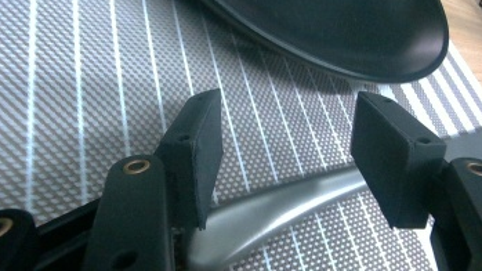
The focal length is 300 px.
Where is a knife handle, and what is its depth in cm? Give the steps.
Location: (272, 212)
Edge pixels: (257, 190), (280, 230)
Size in the image = sqrt((280 - 257)^2 + (230 - 190)^2) = 46 px
Real size: about 1.6 cm
Distance = focal length * real size / size in the image = 300 * 1.6 / 46 = 10.4 cm
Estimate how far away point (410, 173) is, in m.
0.073
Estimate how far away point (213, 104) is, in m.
0.089
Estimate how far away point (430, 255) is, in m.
0.132
